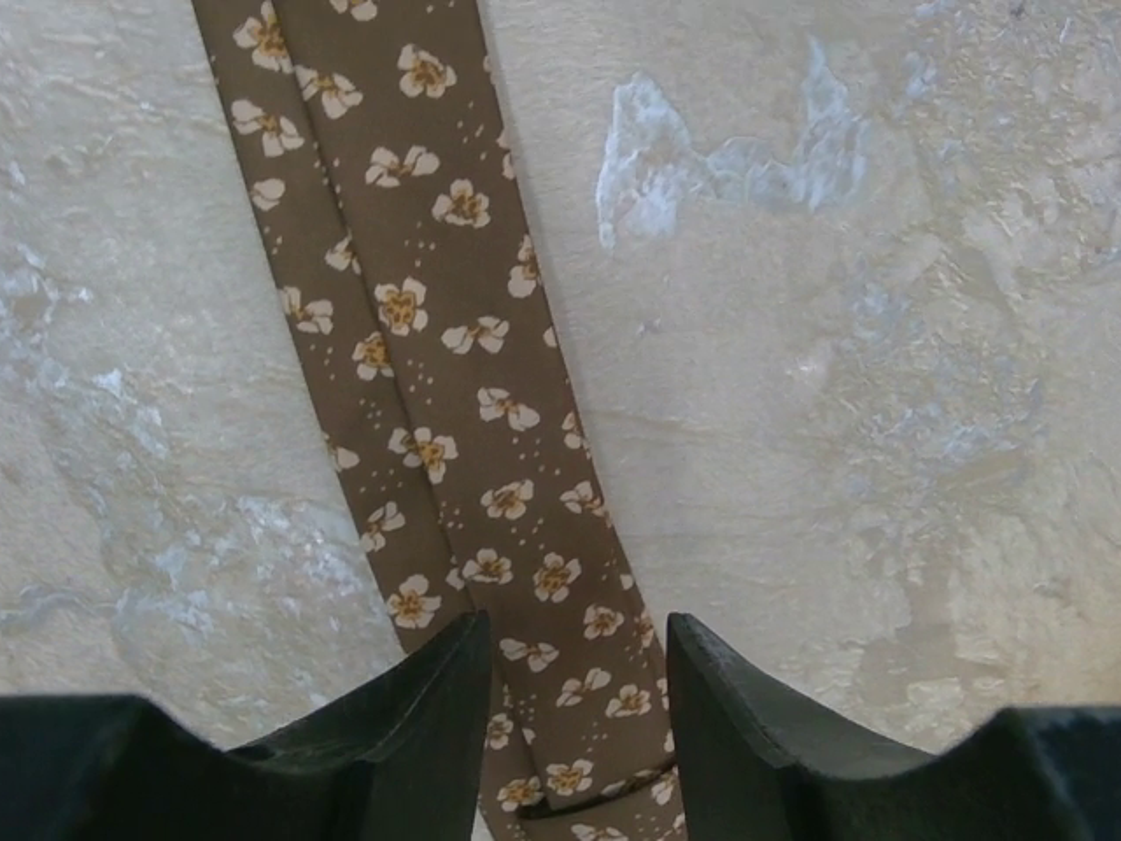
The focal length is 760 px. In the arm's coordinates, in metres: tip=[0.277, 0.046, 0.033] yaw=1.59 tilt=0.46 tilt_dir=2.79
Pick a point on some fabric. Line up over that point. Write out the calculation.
Fabric: at (351, 77)
Where the gripper would land: (561, 571)
Error right in the image ≈ -0.035 m
Error up in the image ≈ 0.097 m
Image right, in the arm's axes = (cos(yaw), sin(yaw)) = (cos(1.59), sin(1.59)) = (-0.019, 1.000)
Image up, in the arm's axes = (-sin(yaw), cos(yaw)) = (-1.000, -0.019)
Move = error right * image right + error up * image up = -0.035 * (-0.019, 1.000) + 0.097 * (-1.000, -0.019) = (-0.096, -0.037) m
New position = tip + move = (0.277, 0.046) + (-0.096, -0.037) = (0.181, 0.009) m
Distance to move = sqrt((-0.096)^2 + (-0.037)^2) = 0.103 m
Lined up before the move (within 0.02 m)? 0.103 >= 0.02, so no
